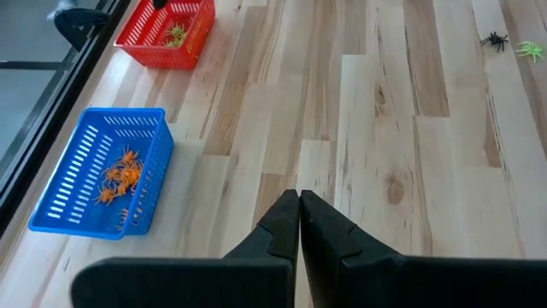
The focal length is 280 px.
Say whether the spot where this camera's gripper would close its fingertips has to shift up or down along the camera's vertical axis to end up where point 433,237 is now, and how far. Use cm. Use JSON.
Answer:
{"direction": "down", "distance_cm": 6.3}

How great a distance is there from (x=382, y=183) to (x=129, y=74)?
41.6cm

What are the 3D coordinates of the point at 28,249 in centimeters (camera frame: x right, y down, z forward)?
(-30.1, 11.3, 33.5)

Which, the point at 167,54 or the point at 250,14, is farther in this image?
the point at 250,14

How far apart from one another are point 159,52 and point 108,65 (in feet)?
0.452

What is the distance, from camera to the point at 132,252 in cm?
31.5

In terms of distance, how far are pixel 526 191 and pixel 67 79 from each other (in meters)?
0.633

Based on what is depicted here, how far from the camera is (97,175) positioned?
358 millimetres

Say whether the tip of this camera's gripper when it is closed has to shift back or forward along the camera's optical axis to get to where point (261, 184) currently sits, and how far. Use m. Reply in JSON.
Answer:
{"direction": "forward", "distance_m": 0.221}

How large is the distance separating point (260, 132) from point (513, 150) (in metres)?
0.292

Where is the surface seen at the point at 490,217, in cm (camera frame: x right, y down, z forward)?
(21.9, 6.2, 27.9)

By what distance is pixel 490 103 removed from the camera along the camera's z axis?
33.5 centimetres

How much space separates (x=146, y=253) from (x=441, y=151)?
35.7 centimetres

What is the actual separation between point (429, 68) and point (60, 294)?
1.732ft

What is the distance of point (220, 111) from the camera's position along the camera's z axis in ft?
1.272

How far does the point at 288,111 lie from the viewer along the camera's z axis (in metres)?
0.371

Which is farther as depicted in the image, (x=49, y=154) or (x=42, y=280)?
(x=49, y=154)

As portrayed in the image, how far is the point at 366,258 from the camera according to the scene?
0.058 meters

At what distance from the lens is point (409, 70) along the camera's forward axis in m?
0.372

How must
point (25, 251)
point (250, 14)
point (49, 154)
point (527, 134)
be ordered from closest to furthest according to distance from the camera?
point (527, 134), point (25, 251), point (49, 154), point (250, 14)

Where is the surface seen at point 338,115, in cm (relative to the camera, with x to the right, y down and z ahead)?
(8.1, -5.3, 35.7)

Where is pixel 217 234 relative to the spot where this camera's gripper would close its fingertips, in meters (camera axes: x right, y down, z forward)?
(-0.075, 0.069, 0.202)

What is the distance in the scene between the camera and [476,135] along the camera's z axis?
319mm

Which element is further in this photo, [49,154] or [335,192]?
[49,154]

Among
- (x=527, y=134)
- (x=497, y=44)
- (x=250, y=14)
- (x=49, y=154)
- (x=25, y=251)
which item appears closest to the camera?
(x=527, y=134)

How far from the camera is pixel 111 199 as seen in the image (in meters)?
0.343

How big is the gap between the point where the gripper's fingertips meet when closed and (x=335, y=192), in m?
0.213
